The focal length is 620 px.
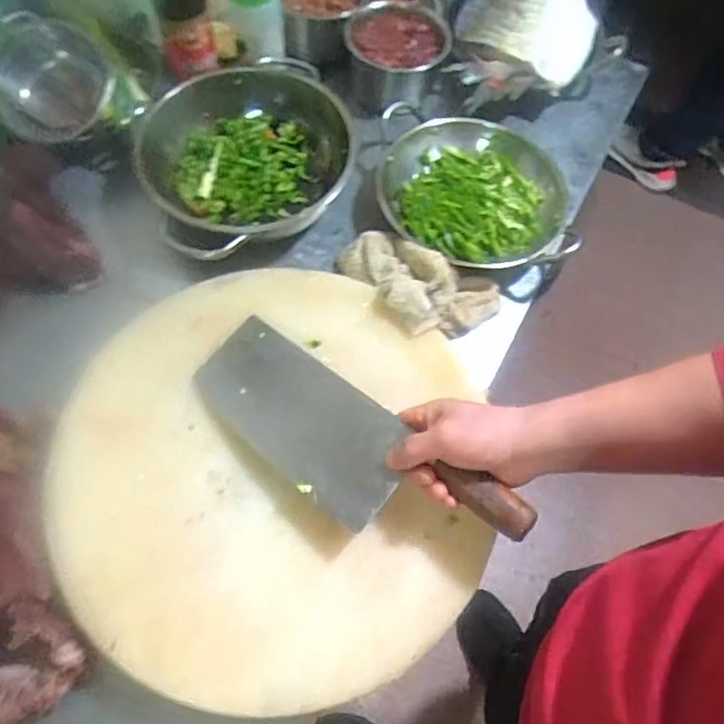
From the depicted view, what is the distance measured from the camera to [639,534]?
1.29 m

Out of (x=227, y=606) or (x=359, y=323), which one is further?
(x=359, y=323)

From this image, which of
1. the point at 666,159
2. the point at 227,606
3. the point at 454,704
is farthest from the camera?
the point at 666,159

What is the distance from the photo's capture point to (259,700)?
49.9cm

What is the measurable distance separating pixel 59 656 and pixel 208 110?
2.082 ft

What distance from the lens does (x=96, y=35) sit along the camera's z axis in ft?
2.63

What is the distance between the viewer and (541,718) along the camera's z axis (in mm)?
374

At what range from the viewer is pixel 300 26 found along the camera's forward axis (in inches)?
31.63

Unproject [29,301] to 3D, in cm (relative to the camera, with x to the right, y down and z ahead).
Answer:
(-36.2, -6.6, 66.9)

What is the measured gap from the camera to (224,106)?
0.79 metres

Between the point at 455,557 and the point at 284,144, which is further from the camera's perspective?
the point at 284,144

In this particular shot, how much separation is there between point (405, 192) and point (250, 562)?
18.07 inches

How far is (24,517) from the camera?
53.8 centimetres

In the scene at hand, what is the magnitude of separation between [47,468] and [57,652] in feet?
0.52

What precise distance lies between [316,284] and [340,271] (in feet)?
0.17

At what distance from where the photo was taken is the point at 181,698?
0.49 metres

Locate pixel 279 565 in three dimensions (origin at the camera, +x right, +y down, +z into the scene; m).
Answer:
(-0.074, 0.181, 0.551)

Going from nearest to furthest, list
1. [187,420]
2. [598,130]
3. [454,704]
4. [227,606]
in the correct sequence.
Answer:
[227,606] < [187,420] < [598,130] < [454,704]

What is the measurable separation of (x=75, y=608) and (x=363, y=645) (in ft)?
0.81

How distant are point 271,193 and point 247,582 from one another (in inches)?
18.08

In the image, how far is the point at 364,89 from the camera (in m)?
0.83

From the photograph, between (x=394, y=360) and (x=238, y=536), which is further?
(x=394, y=360)

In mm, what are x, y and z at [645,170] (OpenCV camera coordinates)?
(894, -604, 1950)
